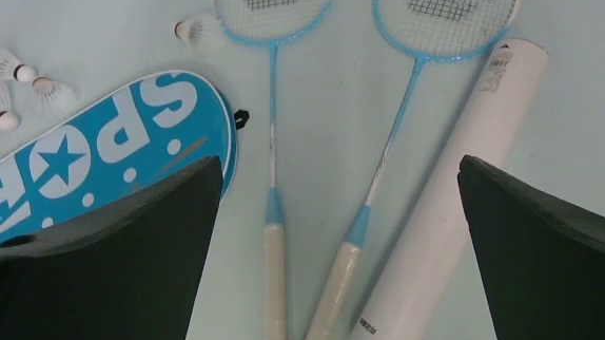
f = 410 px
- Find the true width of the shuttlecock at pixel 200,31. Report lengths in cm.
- Around 5.8 centimeters, I'd say.
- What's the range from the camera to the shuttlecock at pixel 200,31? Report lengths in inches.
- Close to 24.6 inches.
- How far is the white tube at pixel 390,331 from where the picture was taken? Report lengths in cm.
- Depth: 38.9 centimeters.
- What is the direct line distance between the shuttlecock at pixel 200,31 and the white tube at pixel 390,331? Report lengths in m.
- It comes to 0.486 meters.
